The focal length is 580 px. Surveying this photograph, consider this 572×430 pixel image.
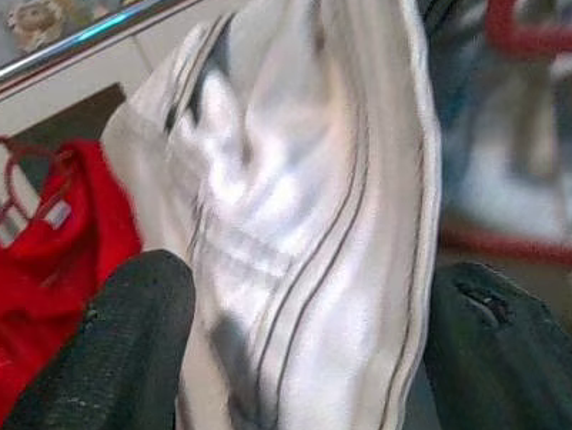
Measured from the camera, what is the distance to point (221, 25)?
19.3cm

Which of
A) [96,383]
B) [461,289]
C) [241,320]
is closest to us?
[96,383]

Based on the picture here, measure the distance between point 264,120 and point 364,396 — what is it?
83mm

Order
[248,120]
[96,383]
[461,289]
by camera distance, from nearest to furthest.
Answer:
1. [96,383]
2. [461,289]
3. [248,120]

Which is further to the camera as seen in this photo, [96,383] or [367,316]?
[367,316]

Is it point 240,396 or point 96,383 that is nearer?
point 96,383

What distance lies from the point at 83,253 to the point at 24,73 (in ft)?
0.573

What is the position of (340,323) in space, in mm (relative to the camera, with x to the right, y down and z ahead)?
(9, 18, 98)

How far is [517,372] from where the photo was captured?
0.224 ft

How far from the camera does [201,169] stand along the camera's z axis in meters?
0.160

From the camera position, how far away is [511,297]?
0.262 ft

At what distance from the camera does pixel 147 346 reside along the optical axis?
69 mm

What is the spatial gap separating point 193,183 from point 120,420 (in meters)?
0.111

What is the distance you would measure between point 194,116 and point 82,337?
11.6cm

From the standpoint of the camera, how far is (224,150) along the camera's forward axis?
6.14 inches

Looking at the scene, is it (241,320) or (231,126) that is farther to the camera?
(231,126)

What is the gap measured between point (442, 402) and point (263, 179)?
70 mm

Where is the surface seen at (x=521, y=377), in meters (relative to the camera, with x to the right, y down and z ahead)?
(0.027, 0.019, 0.067)

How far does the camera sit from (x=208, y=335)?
124mm

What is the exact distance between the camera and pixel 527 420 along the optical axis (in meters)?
0.064

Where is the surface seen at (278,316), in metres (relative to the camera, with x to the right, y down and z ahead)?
(-0.001, 0.019, 0.109)

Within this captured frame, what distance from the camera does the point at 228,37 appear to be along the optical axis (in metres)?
0.187
